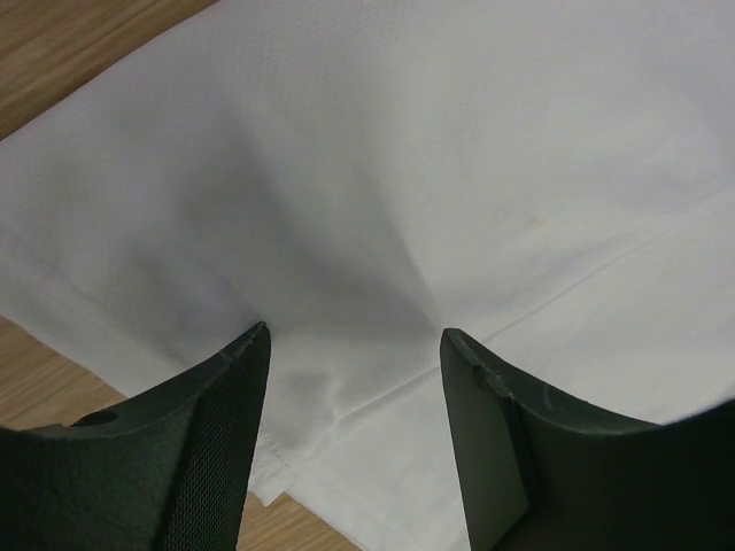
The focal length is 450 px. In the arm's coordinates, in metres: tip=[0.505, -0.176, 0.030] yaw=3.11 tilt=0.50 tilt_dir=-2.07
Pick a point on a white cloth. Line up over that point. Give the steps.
White cloth: at (371, 175)
Going straight down, the gripper lands at: (351, 316)
Error right in the picture ~ 0.005 m
Error up in the picture ~ 0.050 m
Picture right, in the arm's axes = (cos(yaw), sin(yaw)) = (cos(3.11), sin(3.11)) = (-1.000, 0.032)
Picture up, in the arm's axes = (-sin(yaw), cos(yaw)) = (-0.032, -1.000)
Move = error right * picture right + error up * picture up = 0.005 * (-1.000, 0.032) + 0.050 * (-0.032, -1.000) = (-0.007, -0.050) m
Target = tip + move = (0.505, -0.176) + (-0.007, -0.050) = (0.498, -0.226) m
Distance to move = sqrt((-0.007)**2 + (-0.050)**2) = 0.050 m
Already lined up (within 0.02 m)? 0.050 >= 0.02, so no
